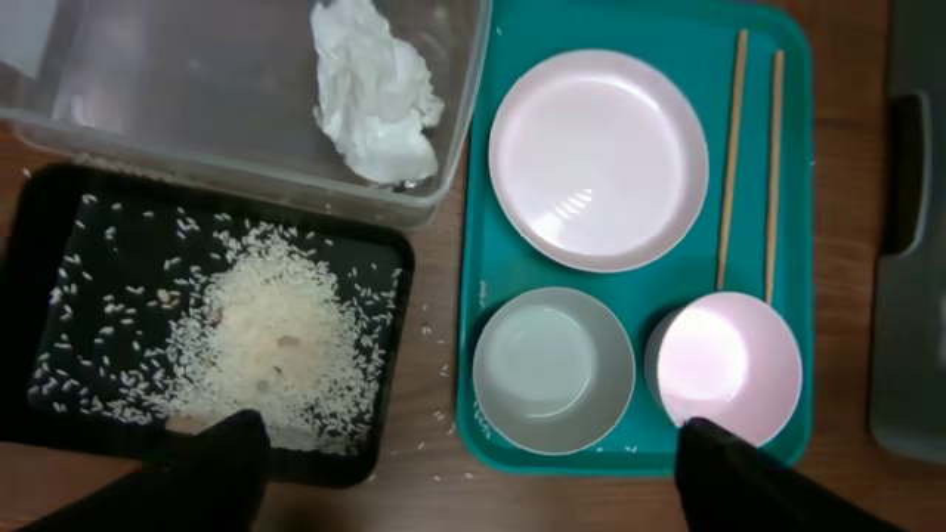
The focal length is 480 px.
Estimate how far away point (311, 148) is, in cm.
38.1
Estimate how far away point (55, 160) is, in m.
0.357
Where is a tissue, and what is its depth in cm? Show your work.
Pixel: (376, 89)
Opposite edges: (317, 94), (434, 91)
Span in pixels = sqrt((434 - 317)**2 + (94 - 91)**2) = 117 px
Physical span ~ 8.3 cm
Distance from the camera = focal length * physical span / span in pixels = 480 * 8.3 / 117 = 34.1 cm
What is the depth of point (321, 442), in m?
0.365
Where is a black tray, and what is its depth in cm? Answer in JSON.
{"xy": [61, 222], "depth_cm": 34.8}
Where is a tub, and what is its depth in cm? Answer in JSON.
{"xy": [194, 89], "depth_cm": 37.2}
